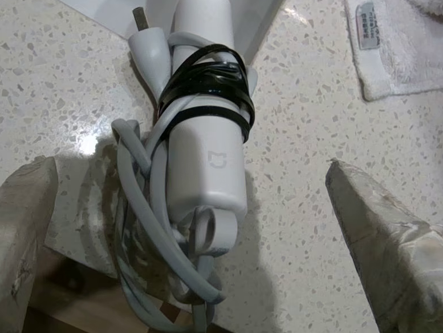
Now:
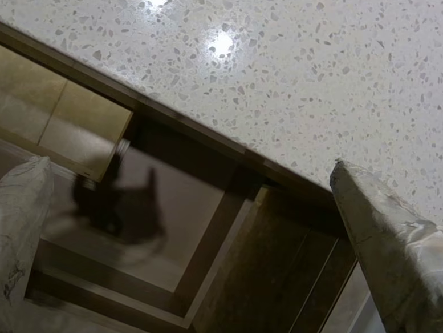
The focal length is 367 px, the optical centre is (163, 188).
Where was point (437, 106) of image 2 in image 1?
[333, 237]
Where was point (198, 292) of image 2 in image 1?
out of view
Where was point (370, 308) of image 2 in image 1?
out of view
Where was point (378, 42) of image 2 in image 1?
[267, 175]
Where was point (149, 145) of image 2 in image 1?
hidden
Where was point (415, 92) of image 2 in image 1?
[308, 224]
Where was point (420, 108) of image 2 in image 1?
[315, 239]
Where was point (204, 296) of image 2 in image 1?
out of view
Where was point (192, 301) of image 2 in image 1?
out of view
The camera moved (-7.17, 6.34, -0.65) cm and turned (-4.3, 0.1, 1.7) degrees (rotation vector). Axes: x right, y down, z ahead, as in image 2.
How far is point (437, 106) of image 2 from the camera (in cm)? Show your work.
Same point in image 1: (333, 237)
Lens distortion: small
Corrected for the turn = (333, 237) rotated by (4.3, -0.1, -1.7) degrees = (332, 204)
Shift in x = 332 − 437 = -105 px
Pixels from centre = 332 − 163 = 169 px
Depth = (focal length × move right − pixels from centre × move ahead) ÷ shift = (367 × (-7.17) − 169 × (-0.65)) ÷ (-105) = (-2631.39 − (-109.85)) ÷ (-105) = -2521.54 ÷ (-105) = 24.0 cm
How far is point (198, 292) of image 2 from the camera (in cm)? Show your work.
Same point in image 1: out of view, so can't triangulate
Depth ≈ 71.1 cm
